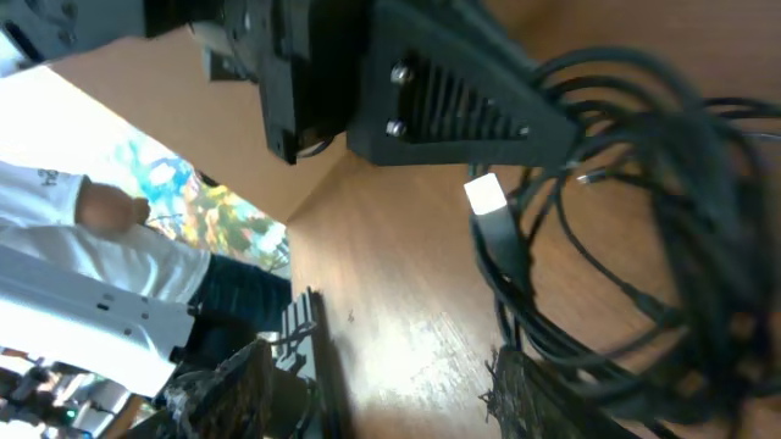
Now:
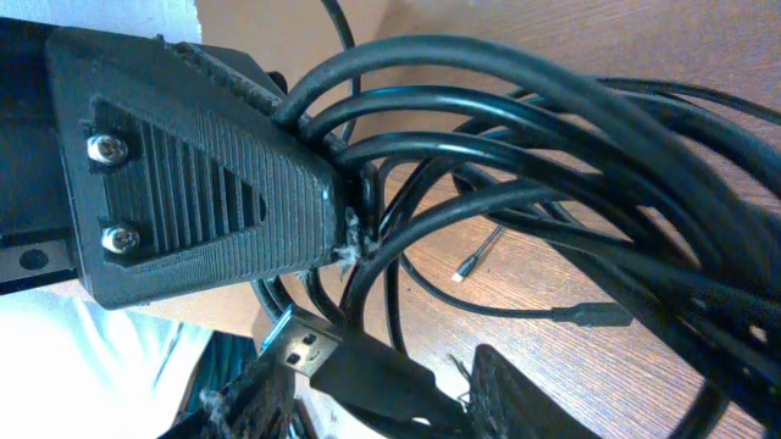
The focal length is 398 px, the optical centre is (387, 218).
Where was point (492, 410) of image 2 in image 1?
on the gripper
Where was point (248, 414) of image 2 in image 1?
on the gripper
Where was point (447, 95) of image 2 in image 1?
moved
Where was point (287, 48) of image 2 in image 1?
out of view
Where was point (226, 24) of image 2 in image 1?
out of view
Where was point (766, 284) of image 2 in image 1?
on the gripper
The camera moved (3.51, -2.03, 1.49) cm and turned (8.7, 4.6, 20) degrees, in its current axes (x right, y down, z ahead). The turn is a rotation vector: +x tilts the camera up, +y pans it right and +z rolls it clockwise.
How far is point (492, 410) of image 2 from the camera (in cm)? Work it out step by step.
In image 1: it moves with the camera, so can't triangulate
Depth ≈ 7.7 cm
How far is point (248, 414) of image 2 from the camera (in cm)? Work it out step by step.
In image 1: it moves with the camera, so can't triangulate
Depth ≈ 6.4 cm
